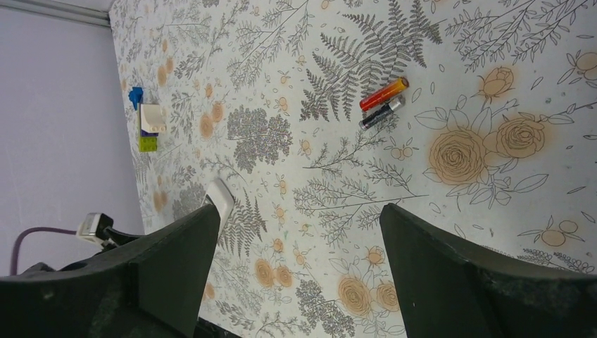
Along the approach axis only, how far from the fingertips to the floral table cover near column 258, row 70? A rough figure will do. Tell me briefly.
252 mm from the fingertips.
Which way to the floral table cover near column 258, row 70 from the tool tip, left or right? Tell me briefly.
It's left for the floral table cover near column 258, row 70.
